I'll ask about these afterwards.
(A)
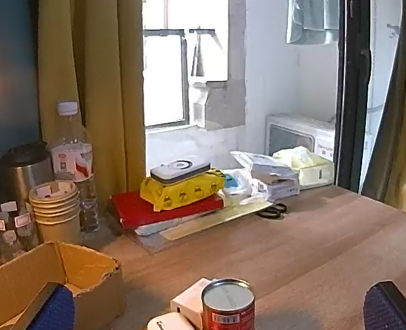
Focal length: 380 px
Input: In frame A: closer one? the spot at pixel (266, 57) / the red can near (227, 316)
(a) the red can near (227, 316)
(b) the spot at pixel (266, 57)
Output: (a)
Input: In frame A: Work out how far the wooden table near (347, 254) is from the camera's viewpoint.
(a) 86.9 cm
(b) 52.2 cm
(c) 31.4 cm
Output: (b)
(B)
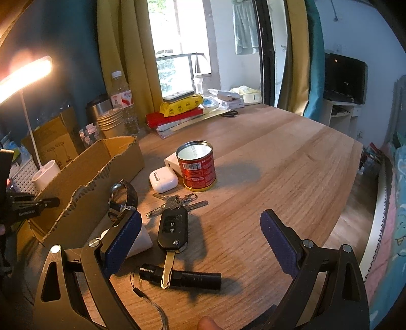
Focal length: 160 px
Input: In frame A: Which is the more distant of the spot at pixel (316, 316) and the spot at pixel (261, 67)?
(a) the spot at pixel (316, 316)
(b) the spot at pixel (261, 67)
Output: (b)
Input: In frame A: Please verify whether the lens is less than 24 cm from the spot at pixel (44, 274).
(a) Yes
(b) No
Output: (b)
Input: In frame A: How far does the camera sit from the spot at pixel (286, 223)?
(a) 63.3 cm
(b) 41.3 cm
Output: (a)
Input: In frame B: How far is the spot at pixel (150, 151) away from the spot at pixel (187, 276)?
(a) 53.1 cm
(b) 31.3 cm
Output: (b)
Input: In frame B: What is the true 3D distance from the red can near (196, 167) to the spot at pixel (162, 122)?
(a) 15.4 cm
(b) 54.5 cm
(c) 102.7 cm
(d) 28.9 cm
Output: (d)
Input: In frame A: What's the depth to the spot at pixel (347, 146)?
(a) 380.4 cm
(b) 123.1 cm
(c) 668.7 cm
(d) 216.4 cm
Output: (b)
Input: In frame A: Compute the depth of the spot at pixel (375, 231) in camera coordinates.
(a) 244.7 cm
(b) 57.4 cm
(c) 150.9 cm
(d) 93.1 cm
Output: (b)
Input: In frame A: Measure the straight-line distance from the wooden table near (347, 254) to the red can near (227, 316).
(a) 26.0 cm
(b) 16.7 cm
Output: (a)
